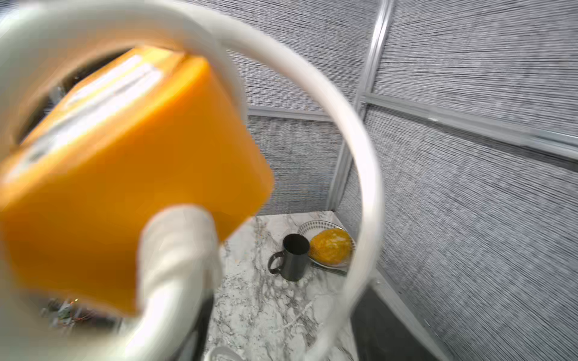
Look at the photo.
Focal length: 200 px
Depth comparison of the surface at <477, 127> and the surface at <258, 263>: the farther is the surface at <258, 263>.
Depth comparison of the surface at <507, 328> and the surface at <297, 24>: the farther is the surface at <297, 24>.
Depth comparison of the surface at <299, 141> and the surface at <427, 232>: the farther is the surface at <299, 141>.
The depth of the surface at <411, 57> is six hundred nineteen millimetres.
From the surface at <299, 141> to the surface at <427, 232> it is five hundred one millimetres.
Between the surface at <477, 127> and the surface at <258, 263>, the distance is six hundred twenty-four millimetres.
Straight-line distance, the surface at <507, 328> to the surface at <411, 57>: six hundred sixty-five millimetres.
